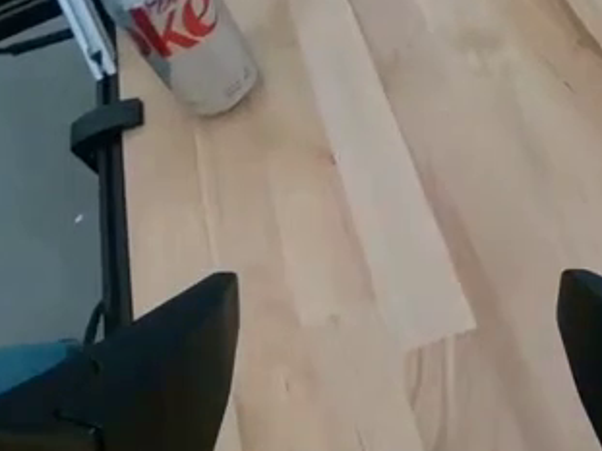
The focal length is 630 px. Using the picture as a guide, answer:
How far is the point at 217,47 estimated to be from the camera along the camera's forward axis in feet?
1.355

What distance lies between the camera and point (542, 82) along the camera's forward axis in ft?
1.251

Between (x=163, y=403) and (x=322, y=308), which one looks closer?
(x=163, y=403)

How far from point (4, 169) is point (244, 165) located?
5.146ft

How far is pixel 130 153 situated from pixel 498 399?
30.8 centimetres

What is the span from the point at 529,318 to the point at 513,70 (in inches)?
6.60

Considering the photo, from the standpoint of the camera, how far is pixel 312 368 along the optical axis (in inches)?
13.56

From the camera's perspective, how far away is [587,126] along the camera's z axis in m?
0.358

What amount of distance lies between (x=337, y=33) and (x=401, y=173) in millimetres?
138

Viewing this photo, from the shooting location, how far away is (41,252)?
159.3 centimetres

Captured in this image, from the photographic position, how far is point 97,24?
1.723 feet

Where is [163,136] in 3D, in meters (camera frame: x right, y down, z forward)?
(-0.100, -0.066, 0.468)

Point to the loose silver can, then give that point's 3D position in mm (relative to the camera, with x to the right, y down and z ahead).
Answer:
[177, 14], at (-74, -128, 379)

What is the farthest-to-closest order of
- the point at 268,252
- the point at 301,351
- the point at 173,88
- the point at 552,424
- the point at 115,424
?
the point at 173,88, the point at 268,252, the point at 301,351, the point at 552,424, the point at 115,424

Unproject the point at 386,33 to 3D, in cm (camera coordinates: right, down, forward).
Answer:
(6.2, -13.9, 44.5)

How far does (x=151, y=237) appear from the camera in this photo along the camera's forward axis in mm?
426

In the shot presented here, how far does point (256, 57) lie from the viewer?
47.7 centimetres

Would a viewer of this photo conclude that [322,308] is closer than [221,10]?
Yes
